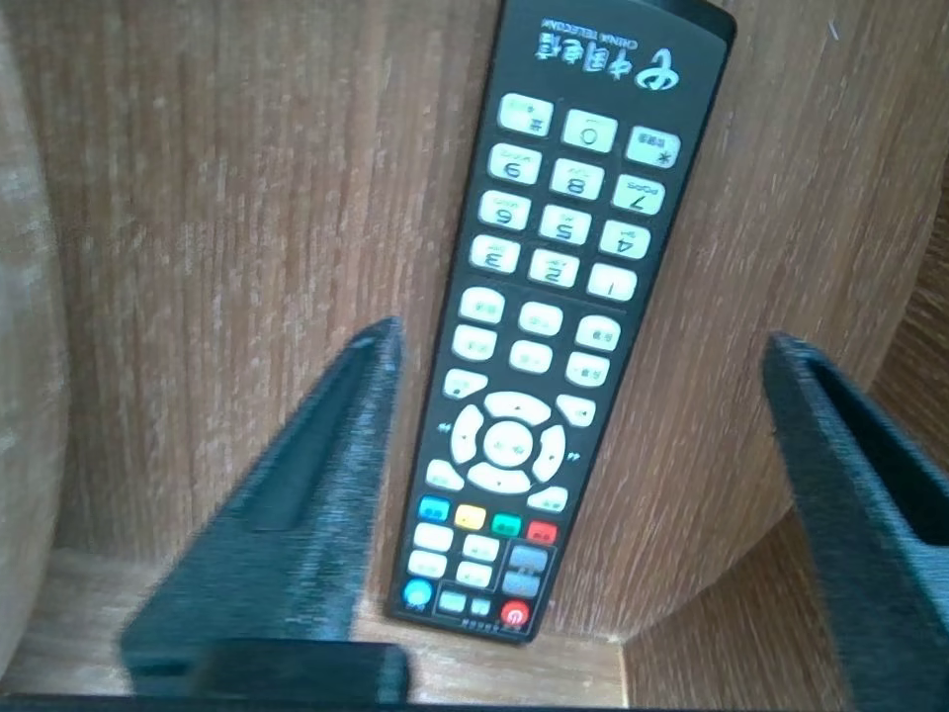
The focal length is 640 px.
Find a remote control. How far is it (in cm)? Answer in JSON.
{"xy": [605, 70], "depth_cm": 13.4}
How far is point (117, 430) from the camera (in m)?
0.20
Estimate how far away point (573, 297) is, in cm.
15.5
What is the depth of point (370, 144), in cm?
16.4
